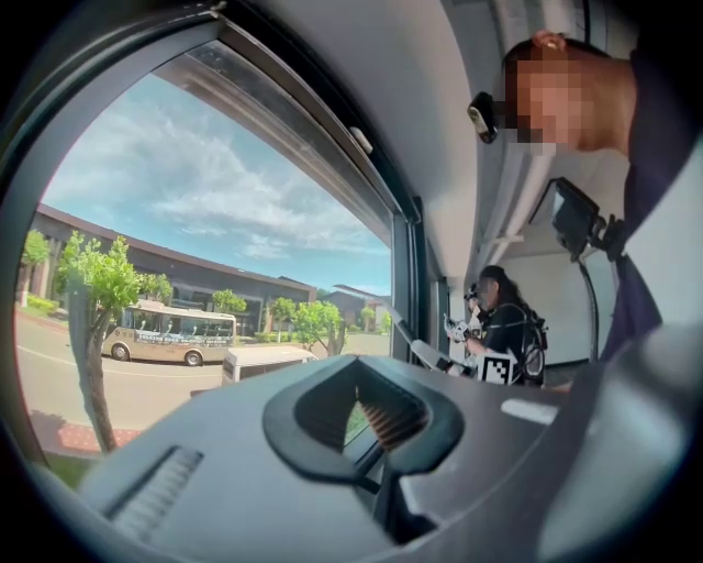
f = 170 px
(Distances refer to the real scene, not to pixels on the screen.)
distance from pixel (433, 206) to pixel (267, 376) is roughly 84.5 centimetres
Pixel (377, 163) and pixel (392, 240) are 32.0 centimetres apart.
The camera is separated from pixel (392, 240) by 63.0 centimetres.
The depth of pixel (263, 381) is 6.6 centimetres.
